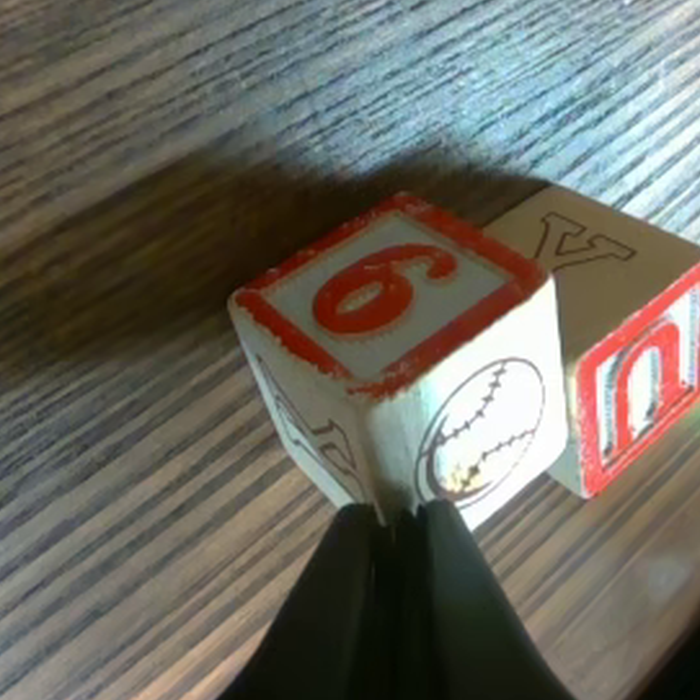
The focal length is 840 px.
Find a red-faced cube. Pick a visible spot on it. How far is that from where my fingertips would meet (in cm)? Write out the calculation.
Where the fingertips would meet: at (394, 547), depth ~ 9.5 cm
Red-faced cube: at (396, 324), depth ~ 9.2 cm
Ahead = object depth - fingertip depth = 9.2 - 9.5 = -0.3 cm
Right of the fingertips ~ 0.0 cm
Down from the fingertips ~ -2.6 cm
Straight-line distance = sqrt(ahead**2 + right**2 + down**2) = sqrt((-0.3)**2 + 0.0**2 + (-2.6)**2) = 2.6 cm
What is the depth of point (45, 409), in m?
0.094
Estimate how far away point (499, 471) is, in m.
0.102
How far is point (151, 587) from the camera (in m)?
0.115
